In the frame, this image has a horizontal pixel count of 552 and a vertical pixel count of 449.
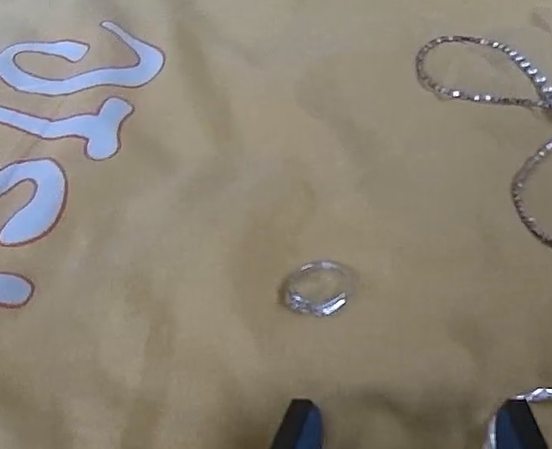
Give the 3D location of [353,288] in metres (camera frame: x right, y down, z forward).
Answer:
(0.023, 0.019, 0.149)

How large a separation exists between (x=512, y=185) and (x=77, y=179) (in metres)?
0.162

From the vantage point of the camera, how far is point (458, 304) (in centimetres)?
14.3

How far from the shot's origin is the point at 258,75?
223 mm

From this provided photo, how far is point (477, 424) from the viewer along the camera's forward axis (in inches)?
4.64

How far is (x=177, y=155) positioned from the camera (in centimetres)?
19.2

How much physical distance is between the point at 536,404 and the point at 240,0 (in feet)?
0.830

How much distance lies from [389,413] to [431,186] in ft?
0.277

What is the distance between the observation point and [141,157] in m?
0.192

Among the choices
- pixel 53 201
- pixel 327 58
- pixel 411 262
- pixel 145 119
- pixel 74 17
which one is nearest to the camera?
pixel 411 262

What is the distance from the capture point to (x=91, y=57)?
0.800 feet

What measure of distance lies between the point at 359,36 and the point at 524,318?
0.536 feet

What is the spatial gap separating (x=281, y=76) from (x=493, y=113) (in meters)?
0.093

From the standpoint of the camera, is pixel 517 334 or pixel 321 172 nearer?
pixel 517 334

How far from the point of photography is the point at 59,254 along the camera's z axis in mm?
163

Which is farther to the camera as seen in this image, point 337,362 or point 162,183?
point 162,183

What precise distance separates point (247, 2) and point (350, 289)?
196 mm

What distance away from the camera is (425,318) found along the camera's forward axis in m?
0.140

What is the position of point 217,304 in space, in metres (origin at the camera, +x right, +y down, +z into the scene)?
(-0.017, 0.023, 0.148)

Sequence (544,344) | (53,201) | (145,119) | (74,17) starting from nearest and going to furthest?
(544,344), (53,201), (145,119), (74,17)

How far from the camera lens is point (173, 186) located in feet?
0.595

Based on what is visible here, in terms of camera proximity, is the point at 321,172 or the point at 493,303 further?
the point at 321,172

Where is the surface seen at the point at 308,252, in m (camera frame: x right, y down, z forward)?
(0.010, 0.008, 0.159)
